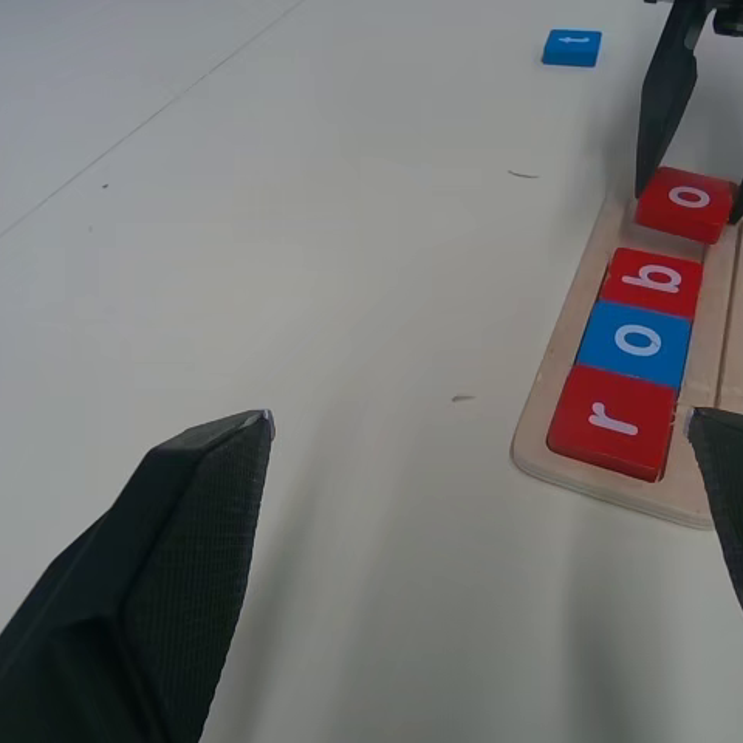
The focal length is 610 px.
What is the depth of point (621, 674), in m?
0.138
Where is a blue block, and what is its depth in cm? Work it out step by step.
Position in the image: (571, 47)
Edge pixels: (544, 47), (600, 49)
Size in pixels = √((600 - 544)² + (49 - 47)²) = 56 px
Real size ≈ 3.0 cm
Distance = focal length · real size / size in pixels = 610 · 3.0 / 56 = 32.7 cm
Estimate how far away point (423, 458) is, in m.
0.176
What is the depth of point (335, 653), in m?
0.143
